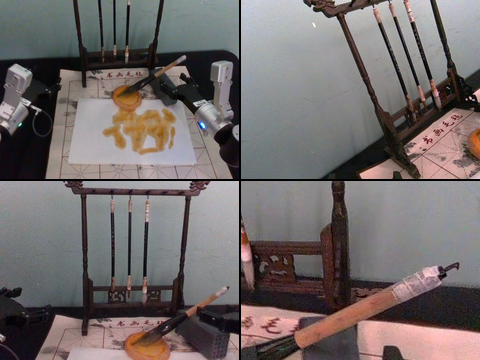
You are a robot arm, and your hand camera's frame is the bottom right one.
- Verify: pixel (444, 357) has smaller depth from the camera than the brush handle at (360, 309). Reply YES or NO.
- NO
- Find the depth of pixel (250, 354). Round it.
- In this image, the depth of pixel (250, 354) is roughly 15 cm.
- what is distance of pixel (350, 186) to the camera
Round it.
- In this image, the depth of pixel (350, 186) is roughly 40 cm.
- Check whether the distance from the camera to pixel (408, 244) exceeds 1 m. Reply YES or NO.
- NO
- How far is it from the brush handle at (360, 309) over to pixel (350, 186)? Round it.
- The Euclidean distance from the brush handle at (360, 309) to pixel (350, 186) measures 21 cm.
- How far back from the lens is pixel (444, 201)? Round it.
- The depth of pixel (444, 201) is 39 cm.
